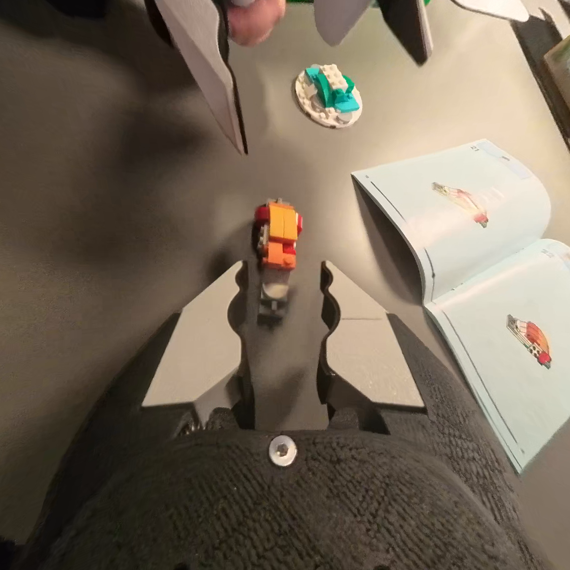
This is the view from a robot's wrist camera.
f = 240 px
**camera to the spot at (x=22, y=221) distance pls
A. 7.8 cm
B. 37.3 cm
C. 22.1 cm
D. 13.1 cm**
D

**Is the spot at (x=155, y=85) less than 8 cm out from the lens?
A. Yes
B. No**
B

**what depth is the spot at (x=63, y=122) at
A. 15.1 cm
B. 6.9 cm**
A

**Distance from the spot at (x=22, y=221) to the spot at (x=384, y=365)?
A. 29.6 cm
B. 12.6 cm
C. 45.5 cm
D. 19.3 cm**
D

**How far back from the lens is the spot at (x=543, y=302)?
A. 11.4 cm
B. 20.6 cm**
B

